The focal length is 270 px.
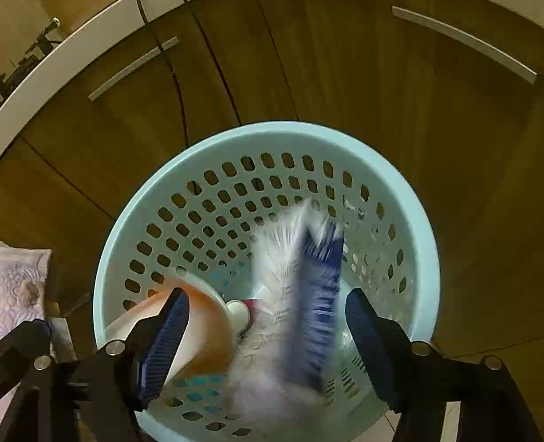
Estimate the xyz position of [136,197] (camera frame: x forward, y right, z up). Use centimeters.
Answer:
(24.3, -13.2, 2.4)

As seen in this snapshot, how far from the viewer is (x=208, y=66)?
339 millimetres

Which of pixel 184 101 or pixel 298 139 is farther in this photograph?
pixel 184 101

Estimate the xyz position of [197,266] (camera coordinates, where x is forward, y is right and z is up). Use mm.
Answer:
(319, -90, -55)

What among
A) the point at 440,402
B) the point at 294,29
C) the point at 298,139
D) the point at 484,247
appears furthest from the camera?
the point at 294,29

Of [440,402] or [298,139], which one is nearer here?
[440,402]

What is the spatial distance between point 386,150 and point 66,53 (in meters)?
0.462

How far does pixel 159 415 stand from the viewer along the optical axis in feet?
0.459

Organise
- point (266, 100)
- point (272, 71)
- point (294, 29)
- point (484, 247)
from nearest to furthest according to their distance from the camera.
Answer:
point (484, 247)
point (294, 29)
point (272, 71)
point (266, 100)

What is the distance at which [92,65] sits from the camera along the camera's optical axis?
25.2 cm

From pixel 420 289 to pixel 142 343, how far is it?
0.448ft

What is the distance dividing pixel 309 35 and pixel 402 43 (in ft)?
0.650

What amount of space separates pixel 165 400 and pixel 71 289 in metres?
0.522

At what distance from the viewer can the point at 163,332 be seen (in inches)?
3.31

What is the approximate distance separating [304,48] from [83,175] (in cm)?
41.0

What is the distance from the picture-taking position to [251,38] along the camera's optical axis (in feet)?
1.090

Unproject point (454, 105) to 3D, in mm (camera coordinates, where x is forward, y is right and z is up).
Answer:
(199, 172, 110)

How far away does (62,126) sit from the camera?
0.287m

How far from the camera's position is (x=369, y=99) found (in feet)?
1.110

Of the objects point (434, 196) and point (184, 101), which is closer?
point (434, 196)

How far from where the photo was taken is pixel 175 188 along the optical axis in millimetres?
259

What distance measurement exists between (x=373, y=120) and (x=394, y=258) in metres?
0.253

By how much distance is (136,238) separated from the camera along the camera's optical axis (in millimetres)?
241
